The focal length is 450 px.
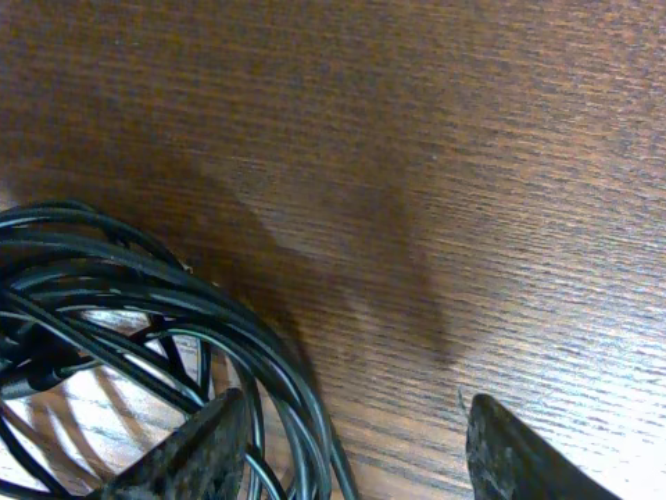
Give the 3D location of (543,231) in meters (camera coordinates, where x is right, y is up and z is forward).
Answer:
(0.048, 0.004, 0.099)

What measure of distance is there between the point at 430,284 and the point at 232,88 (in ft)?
0.222

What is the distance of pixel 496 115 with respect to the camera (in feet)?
0.319

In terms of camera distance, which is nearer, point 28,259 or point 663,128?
point 663,128

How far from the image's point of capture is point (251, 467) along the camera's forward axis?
120 mm

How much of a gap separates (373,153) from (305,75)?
0.024 m

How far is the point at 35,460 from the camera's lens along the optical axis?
0.148 metres

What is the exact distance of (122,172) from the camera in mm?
122

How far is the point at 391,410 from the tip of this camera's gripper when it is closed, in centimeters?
2.5

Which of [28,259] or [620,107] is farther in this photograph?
[28,259]

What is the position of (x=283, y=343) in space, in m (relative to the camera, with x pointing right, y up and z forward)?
(-0.012, -0.024, 0.115)

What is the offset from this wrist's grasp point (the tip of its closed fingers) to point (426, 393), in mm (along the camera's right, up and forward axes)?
(18, -2, 18)

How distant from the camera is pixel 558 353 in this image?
103 mm

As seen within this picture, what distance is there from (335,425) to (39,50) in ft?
0.414

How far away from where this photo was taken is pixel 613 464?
0.343ft

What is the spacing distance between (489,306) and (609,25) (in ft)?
0.214

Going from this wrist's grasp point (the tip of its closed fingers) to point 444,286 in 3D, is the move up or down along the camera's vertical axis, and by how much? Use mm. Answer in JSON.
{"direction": "up", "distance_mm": 26}

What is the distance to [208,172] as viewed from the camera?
11.6 cm

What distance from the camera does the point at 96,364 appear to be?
0.124 meters

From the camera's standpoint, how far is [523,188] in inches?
3.87

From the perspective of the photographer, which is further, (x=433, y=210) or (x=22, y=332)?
(x=22, y=332)

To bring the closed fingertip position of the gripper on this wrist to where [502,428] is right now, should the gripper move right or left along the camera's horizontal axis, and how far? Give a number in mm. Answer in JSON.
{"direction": "right", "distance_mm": 23}

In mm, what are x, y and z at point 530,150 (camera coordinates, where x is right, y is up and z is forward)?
(44, 22, 97)

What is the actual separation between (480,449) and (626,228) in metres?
0.057
